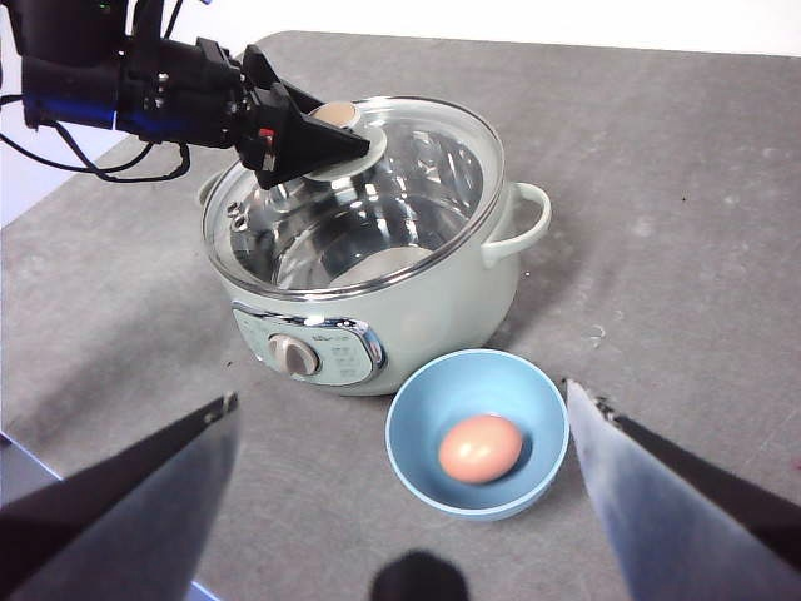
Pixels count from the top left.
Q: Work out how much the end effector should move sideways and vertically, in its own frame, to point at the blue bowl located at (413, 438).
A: Right by 0.3 cm and down by 16.4 cm
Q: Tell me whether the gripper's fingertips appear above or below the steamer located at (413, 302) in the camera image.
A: Below
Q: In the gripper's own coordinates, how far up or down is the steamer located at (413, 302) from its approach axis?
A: Down by 6.5 cm
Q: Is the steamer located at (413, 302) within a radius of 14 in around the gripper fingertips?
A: Yes
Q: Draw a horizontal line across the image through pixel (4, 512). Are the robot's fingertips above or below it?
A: Above
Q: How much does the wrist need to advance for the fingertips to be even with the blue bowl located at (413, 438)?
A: 22.0 cm
